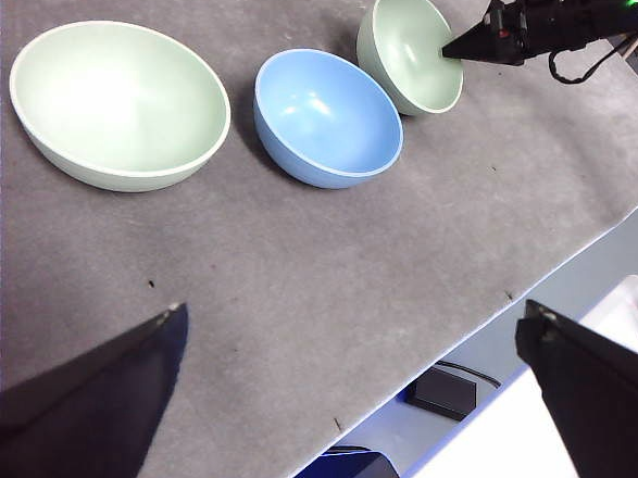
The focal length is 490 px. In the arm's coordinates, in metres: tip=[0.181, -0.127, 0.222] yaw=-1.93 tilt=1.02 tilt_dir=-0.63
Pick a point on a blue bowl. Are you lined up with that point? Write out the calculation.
Blue bowl: at (327, 121)
Going straight down, the gripper lands at: (207, 457)
Gap right in the picture ≈ 0.064 m
Gap up in the picture ≈ 0.303 m
Picture right, in the arm's axes = (cos(yaw), sin(yaw)) = (cos(-1.93), sin(-1.93)) = (-0.352, -0.936)
Picture up, in the arm's axes = (-sin(yaw), cos(yaw)) = (0.936, -0.352)
Move = gap right · picture right + gap up · picture up = 0.064 · (-0.352, -0.936) + 0.303 · (0.936, -0.352) = (0.261, -0.167) m
Target = tip + move = (0.181, -0.127) + (0.261, -0.167) = (0.442, -0.294) m
Distance to move = √(0.261² + (-0.167)²) = 0.310 m
Lined up (within 0.02 m)? 0.310 ≥ 0.02, so no
